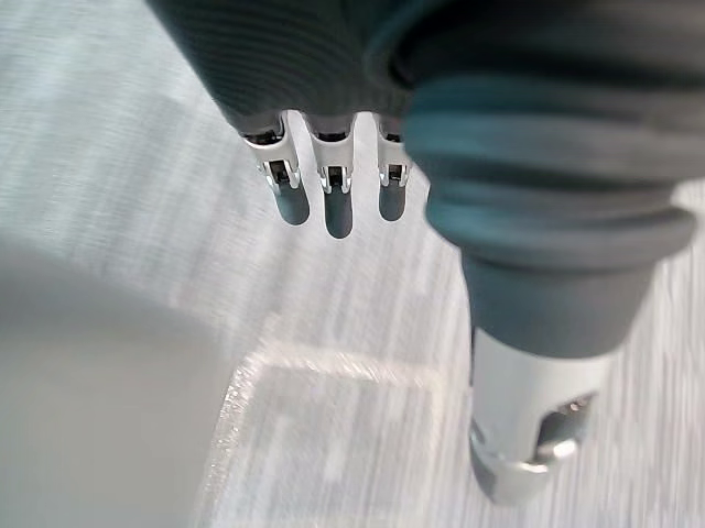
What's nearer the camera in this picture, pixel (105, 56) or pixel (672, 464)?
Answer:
Pixel (105, 56)
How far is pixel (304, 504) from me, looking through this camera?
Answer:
53.6 cm
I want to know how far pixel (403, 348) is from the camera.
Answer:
63.7 cm
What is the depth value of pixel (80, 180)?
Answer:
43.1 cm
